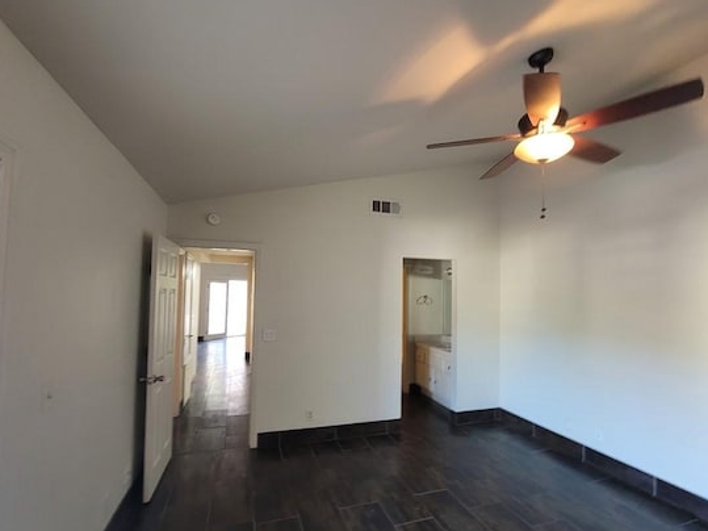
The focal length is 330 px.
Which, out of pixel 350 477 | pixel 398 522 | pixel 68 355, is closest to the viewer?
pixel 68 355

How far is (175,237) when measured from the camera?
3301 mm

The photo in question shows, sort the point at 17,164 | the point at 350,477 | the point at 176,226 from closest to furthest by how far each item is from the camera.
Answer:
the point at 17,164
the point at 350,477
the point at 176,226

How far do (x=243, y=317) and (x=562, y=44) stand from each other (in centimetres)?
1111

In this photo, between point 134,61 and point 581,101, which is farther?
point 581,101

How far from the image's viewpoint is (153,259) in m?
2.55

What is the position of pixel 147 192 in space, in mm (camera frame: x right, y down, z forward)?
(-1692, -591, 2742)

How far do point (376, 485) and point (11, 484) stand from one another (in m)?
2.34

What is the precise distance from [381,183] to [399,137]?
3.70 feet

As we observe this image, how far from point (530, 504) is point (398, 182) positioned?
3.30 m

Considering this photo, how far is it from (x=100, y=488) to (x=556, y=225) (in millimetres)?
4428

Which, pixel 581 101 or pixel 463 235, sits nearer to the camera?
pixel 581 101

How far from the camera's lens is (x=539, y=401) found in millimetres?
3649

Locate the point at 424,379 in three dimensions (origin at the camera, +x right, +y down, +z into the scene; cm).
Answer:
(106, 171, 489)

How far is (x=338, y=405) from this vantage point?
11.8 ft

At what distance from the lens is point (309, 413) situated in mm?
3488

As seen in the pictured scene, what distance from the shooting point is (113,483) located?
213cm

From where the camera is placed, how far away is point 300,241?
359cm

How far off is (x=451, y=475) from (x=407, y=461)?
0.42m

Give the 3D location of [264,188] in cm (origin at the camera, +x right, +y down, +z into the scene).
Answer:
(-92, -78, 344)

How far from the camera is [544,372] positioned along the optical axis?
143 inches

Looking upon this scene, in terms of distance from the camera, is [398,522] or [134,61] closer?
[134,61]

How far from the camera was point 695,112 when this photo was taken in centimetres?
252
